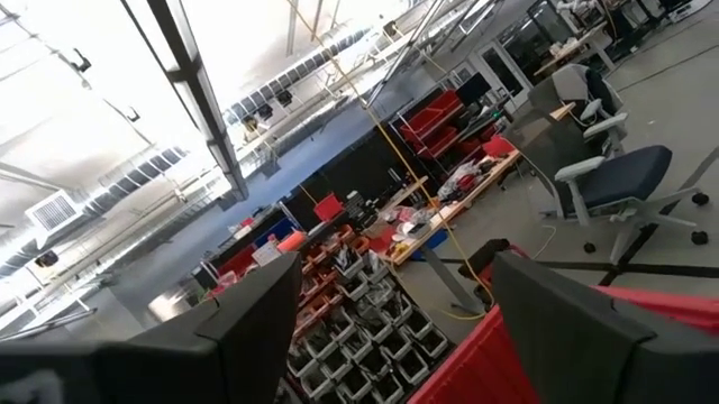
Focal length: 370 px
What's the camera depth reading for the point at (374, 233)?
(1) 2.7 meters
(2) 0.4 meters
(3) 0.7 meters
(4) 1.4 meters
Answer: (1)
In this picture, how far from the camera is the point at (336, 322)?
(1) 2.2 meters
(2) 3.6 meters
(3) 5.8 meters
Answer: (1)
For my depth test, please say which of the point at (434, 305) and the point at (327, 207) is the farther object.
(1) the point at (434, 305)
(2) the point at (327, 207)
Answer: (1)
how far is it the point at (507, 277) to the point at (434, 305)
(1) 1.4 meters
(2) 0.7 meters
(3) 3.1 meters
(4) 0.3 meters
Answer: (3)
What is the Euclidean distance between the point at (586, 236) and the point at (336, 322)?
(1) 3.2 meters
(2) 1.8 meters
Answer: (2)
